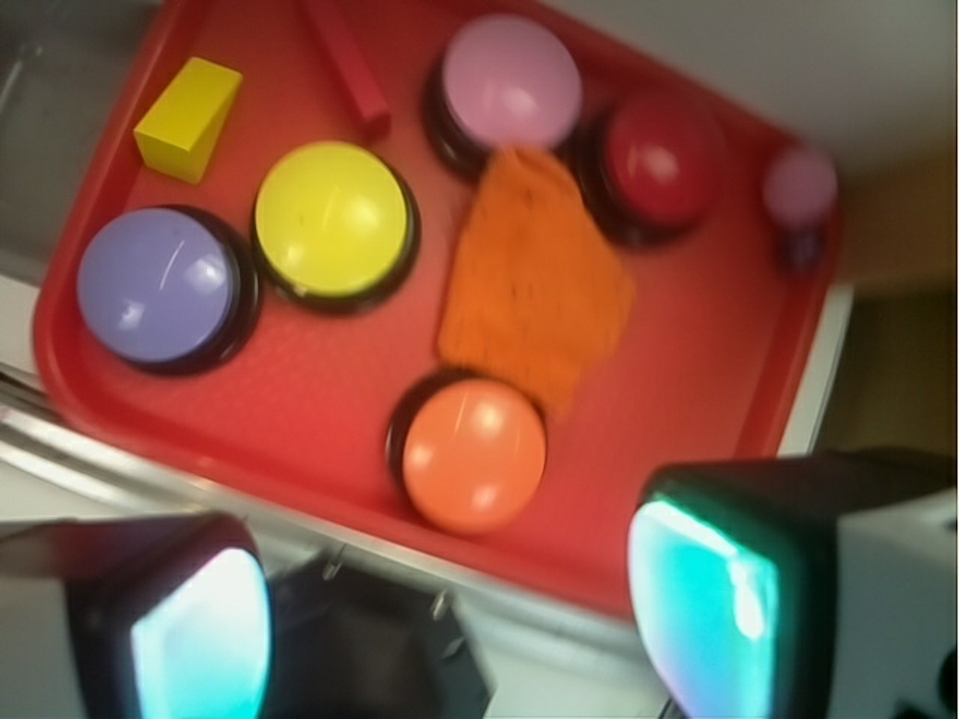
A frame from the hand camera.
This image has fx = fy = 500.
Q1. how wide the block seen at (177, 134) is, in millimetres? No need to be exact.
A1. 35

